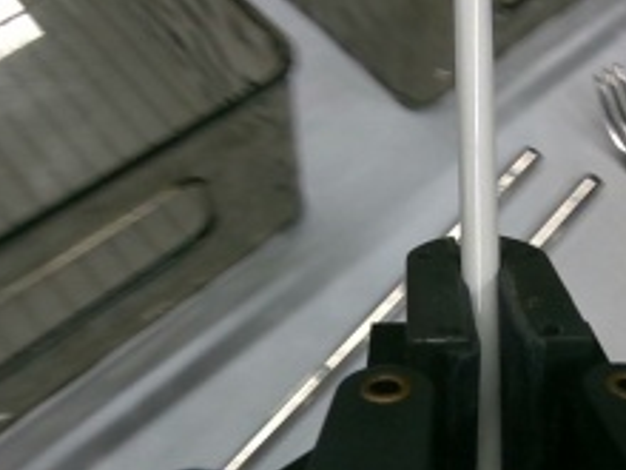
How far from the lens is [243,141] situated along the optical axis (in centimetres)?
16.0

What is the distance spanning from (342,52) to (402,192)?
6.9 cm

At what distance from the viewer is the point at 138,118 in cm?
24.1

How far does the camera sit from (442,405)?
7.4 cm

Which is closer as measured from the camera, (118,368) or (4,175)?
(118,368)

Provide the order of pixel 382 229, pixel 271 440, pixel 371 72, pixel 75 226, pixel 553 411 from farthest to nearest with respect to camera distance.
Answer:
1. pixel 371 72
2. pixel 382 229
3. pixel 271 440
4. pixel 75 226
5. pixel 553 411

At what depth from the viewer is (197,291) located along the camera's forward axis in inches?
8.26

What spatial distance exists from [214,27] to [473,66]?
0.374 feet

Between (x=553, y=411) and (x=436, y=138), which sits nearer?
(x=553, y=411)

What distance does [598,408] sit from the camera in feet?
0.203

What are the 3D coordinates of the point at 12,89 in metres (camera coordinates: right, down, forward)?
(-0.108, -0.053, 0.249)

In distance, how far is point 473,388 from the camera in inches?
2.96

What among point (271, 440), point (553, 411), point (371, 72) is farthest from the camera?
point (371, 72)

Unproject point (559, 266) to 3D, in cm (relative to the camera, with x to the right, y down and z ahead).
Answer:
(8.5, 1.1, 20.4)

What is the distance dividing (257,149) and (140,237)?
7.0 cm

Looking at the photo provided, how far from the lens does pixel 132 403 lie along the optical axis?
0.644ft

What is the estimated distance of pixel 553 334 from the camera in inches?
2.88

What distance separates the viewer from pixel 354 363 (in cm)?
19.6

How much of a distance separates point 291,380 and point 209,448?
30mm

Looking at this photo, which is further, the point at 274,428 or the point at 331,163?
the point at 331,163

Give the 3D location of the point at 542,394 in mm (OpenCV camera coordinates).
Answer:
(28, 19, 71)

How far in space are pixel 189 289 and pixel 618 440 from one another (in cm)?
15.8

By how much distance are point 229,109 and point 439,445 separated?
100 mm
